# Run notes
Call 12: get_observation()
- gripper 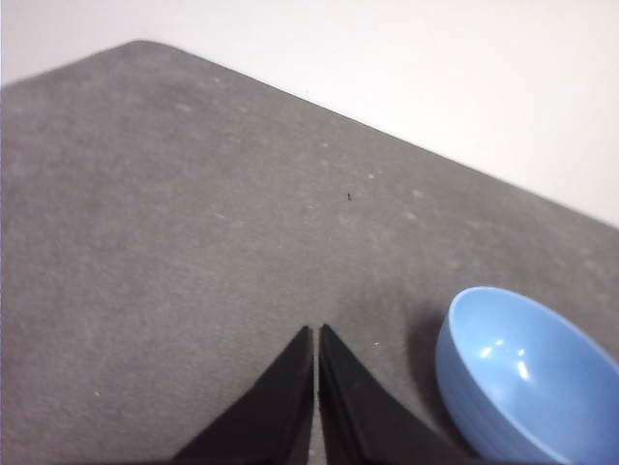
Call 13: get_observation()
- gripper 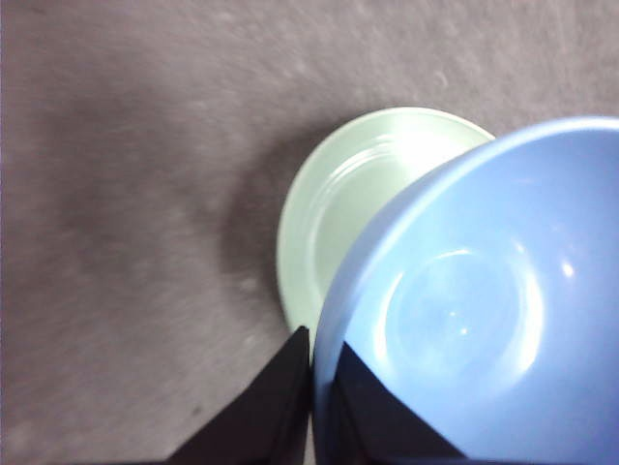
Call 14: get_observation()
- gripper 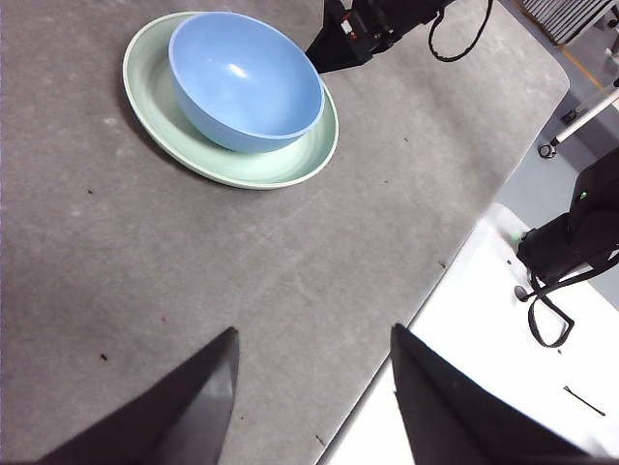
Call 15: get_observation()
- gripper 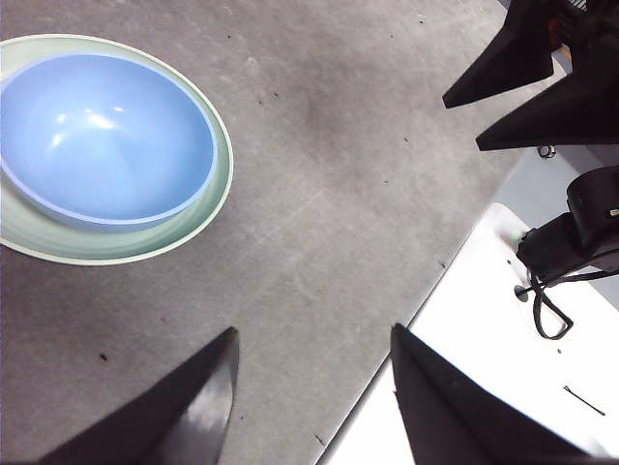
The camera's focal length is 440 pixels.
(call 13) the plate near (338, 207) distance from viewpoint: 27.5 cm
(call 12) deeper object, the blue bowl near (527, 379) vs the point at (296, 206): the point at (296, 206)
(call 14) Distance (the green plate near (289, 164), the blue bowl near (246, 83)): 9.8 cm
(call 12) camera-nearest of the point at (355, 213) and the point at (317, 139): the point at (355, 213)
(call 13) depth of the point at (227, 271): 25.1 cm
